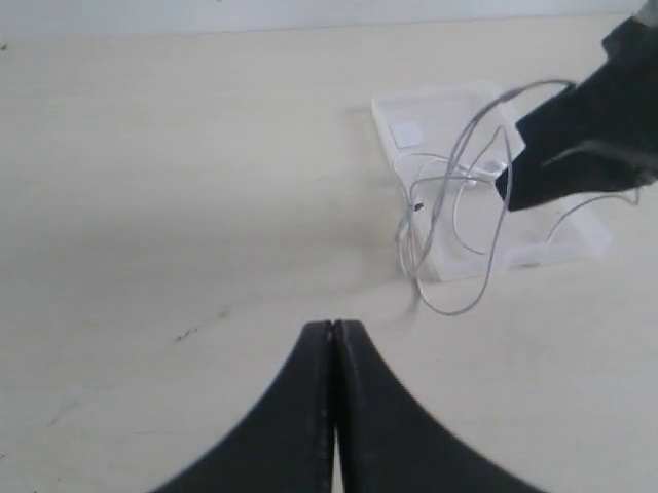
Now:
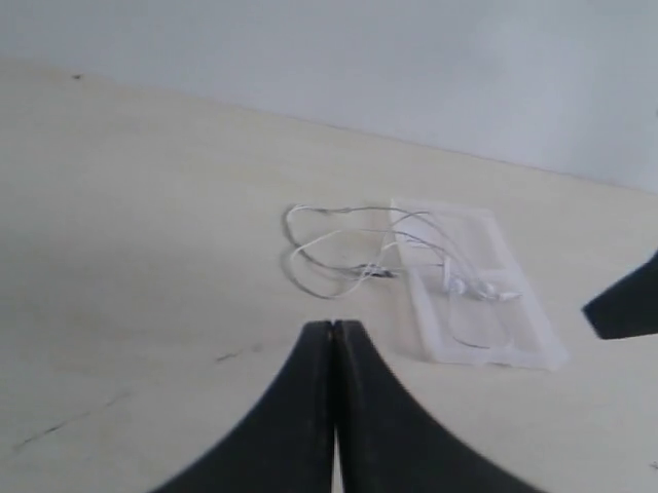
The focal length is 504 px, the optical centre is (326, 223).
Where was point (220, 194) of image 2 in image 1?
[171, 142]
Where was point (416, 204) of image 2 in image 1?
[405, 98]
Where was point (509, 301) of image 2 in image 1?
hidden
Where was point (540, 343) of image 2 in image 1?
[575, 229]
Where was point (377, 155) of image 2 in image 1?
[352, 51]
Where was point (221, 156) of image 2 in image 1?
[168, 98]
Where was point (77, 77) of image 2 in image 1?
[4, 48]
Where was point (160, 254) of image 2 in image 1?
[108, 226]
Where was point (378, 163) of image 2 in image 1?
[354, 60]
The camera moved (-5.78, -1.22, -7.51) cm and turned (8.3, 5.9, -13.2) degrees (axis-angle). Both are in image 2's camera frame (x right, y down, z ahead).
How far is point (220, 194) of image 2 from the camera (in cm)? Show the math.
Same point in image 1: (171, 142)
Lens distortion: small
Without the rotation = (171, 142) rotated by (-8.3, -5.9, 13.2) degrees = (131, 174)
Shift in x = 131 − 220 = -89 px
Pixels from centre = 131 − 326 = -195 px
Depth = (focal length × move right − pixels from centre × move ahead) ÷ shift = (504 × (-5.78) − (-195) × (-7.51)) ÷ (-89) = (-2913.12 − 1464.45) ÷ (-89) = -4377.57 ÷ (-89) = 49.2 cm
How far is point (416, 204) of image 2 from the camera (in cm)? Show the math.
Same point in image 1: (405, 98)
Lens distortion: small
Without the rotation = (405, 98) rotated by (-8.3, -5.9, 13.2) degrees = (369, 188)
Shift in x = 369 − 416 = -47 px
Pixels from centre = 369 − 326 = 43 px
Depth = (focal length × move right − pixels from centre × move ahead) ÷ shift = (504 × (-5.78) − 43 × (-7.51)) ÷ (-47) = (-2913.12 − (-322.93)) ÷ (-47) = -2590.19 ÷ (-47) = 55.1 cm
